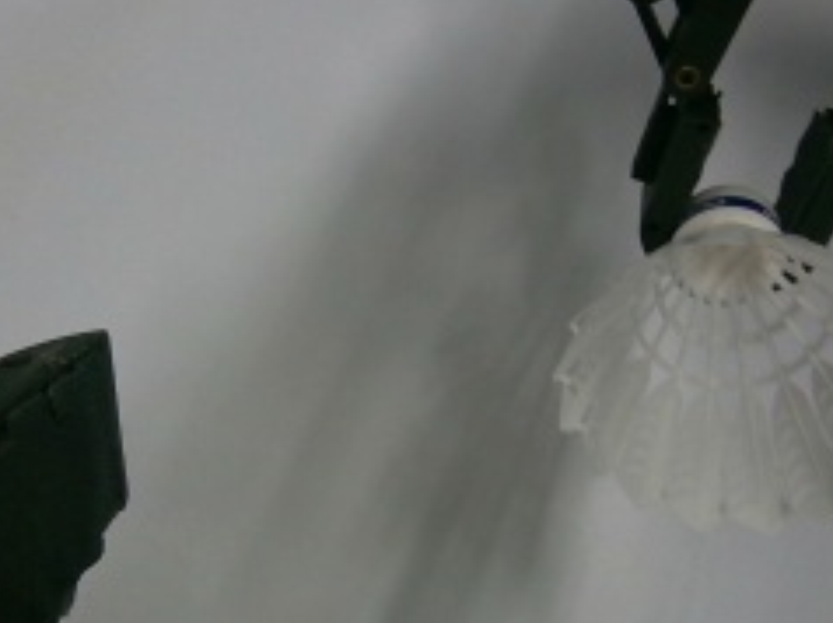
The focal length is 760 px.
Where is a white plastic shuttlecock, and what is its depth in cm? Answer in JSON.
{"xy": [722, 355], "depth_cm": 16.4}
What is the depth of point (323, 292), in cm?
25.7
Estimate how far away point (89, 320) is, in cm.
24.8
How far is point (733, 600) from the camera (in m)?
0.219
